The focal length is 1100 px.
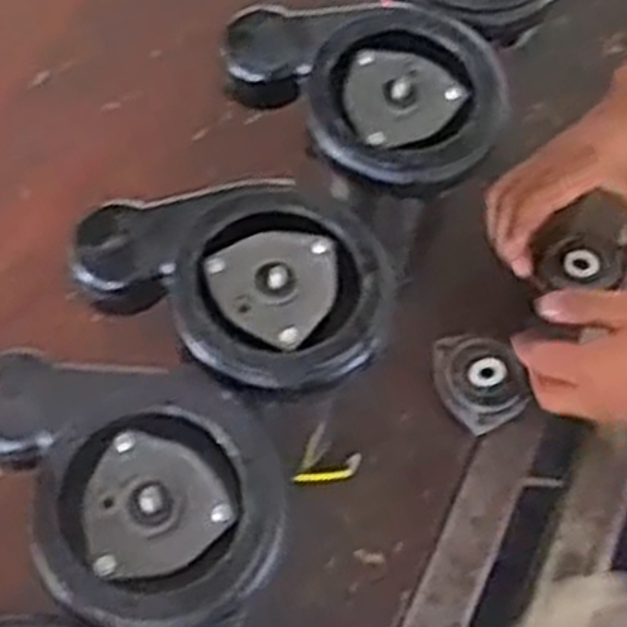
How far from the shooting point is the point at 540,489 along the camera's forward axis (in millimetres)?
722

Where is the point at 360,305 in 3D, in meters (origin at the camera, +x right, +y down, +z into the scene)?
(0.024, -0.005, 0.566)

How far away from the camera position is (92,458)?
0.522m

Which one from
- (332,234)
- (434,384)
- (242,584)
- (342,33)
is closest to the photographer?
(242,584)

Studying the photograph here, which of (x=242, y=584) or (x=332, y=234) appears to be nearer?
(x=242, y=584)

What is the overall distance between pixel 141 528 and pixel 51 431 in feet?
0.219

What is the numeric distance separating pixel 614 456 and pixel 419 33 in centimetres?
30.3

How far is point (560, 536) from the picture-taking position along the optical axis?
0.709 metres

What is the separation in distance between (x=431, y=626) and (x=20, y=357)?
30.6cm

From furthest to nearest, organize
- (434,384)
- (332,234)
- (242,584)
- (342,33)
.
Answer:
(434,384), (342,33), (332,234), (242,584)

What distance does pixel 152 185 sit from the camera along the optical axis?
82.6 centimetres

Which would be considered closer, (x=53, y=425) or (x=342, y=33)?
(x=53, y=425)

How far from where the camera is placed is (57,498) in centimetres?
50.8

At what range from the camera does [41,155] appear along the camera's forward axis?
32.40 inches

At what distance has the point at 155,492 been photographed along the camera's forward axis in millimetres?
516

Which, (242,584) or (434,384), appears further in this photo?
(434,384)

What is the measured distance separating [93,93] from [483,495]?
16.74 inches

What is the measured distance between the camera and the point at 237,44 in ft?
2.107

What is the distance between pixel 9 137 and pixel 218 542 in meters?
0.441

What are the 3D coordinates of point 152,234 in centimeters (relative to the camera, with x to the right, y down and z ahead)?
(-8.6, -4.2, 57.7)

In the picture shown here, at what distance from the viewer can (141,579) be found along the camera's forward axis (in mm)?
502

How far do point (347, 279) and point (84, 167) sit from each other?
32.3 centimetres

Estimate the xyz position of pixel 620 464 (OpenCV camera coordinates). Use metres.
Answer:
(0.198, 0.097, 0.732)
